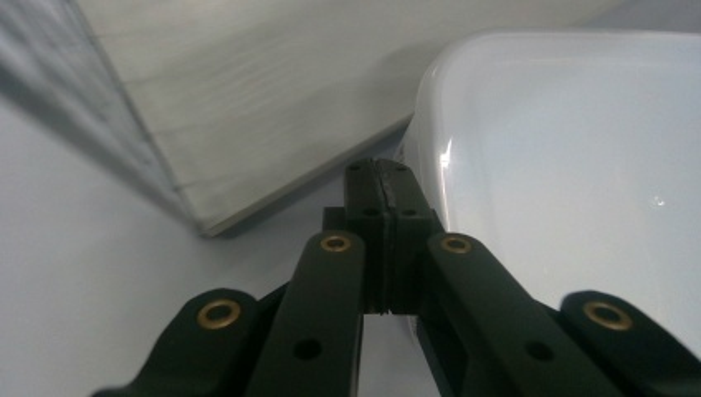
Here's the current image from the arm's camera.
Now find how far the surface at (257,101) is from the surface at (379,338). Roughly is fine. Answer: roughly 11 cm
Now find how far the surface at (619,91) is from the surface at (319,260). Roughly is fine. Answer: roughly 11 cm
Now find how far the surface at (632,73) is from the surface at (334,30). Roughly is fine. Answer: roughly 11 cm
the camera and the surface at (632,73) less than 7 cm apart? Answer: no
